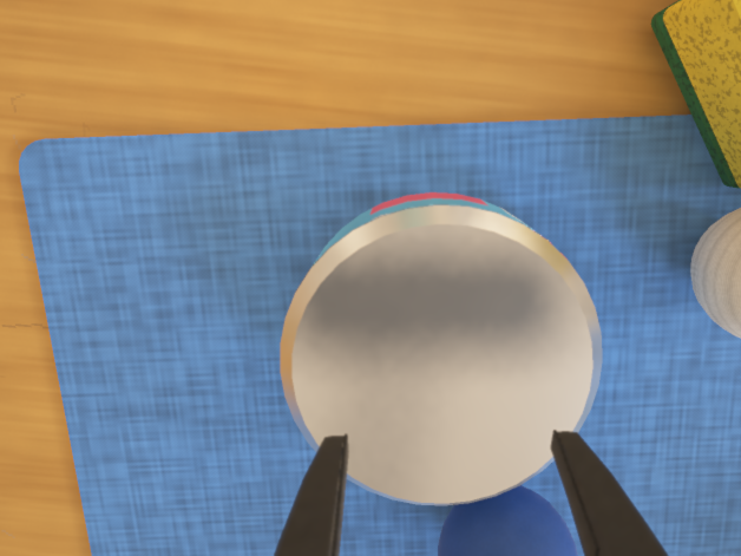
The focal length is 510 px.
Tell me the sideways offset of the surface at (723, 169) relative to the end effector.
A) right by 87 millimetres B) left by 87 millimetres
A)
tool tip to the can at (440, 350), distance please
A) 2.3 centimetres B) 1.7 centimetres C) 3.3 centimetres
C)
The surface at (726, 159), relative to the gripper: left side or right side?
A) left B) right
B)
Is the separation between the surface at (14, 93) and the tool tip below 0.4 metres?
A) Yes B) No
A)
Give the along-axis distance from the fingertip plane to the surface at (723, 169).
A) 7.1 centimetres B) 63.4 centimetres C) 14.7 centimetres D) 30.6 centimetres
A)
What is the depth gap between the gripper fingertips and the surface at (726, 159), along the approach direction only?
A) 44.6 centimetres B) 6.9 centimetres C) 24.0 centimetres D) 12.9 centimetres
B)
